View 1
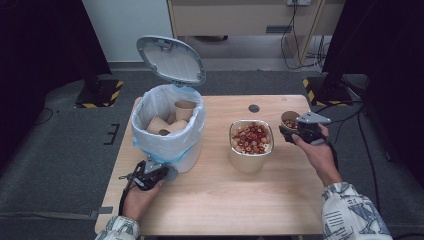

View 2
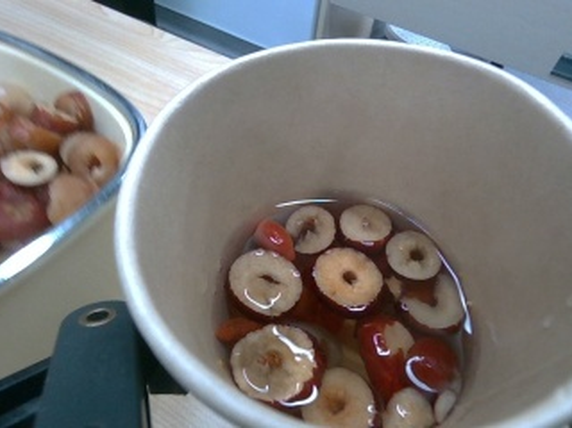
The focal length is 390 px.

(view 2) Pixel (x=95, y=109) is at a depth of 14.2 cm.
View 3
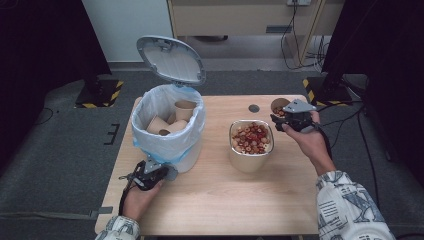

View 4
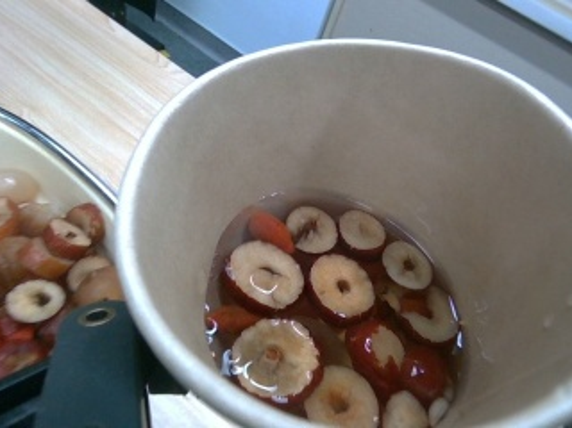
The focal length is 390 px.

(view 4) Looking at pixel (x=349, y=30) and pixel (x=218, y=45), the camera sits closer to pixel (x=349, y=30).
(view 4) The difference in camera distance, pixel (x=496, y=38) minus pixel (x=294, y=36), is -36.6 cm.
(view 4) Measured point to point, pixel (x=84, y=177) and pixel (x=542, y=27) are 131.9 cm apart.
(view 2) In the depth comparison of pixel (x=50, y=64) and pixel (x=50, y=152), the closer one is pixel (x=50, y=152).
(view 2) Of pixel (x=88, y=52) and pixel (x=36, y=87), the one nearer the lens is pixel (x=36, y=87).
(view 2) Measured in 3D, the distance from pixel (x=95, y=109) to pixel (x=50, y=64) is 3.0 cm.
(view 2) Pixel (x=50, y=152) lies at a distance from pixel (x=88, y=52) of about 34.4 cm.
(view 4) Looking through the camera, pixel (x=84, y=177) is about 14.6 cm away.
